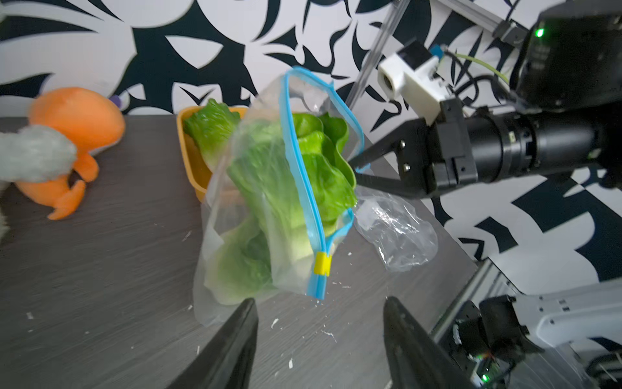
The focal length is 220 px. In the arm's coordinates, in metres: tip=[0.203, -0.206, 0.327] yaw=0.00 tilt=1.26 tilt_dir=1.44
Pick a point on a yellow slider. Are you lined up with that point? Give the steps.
Yellow slider: pixel (323, 264)
Spot straight below the gripper: (238, 379)
Error right in the image ≈ 0.013 m
Error up in the image ≈ 0.032 m
Image right, in the arm's axes = (cos(yaw), sin(yaw)) = (cos(0.00), sin(0.00)) = (1.000, 0.000)
Image up, in the arm's axes = (-sin(yaw), cos(yaw)) = (0.000, 1.000)
Move = error right × image right + error up × image up = 0.013 × (1.000, 0.000) + 0.032 × (0.000, 1.000) = (0.013, 0.032) m
Target = tip + move = (0.203, -0.206) + (0.013, 0.032) = (0.216, -0.174) m
Distance to move = √(0.013² + 0.032²) = 0.035 m
Lined up (within 0.02 m)? 0.035 ≥ 0.02, so no
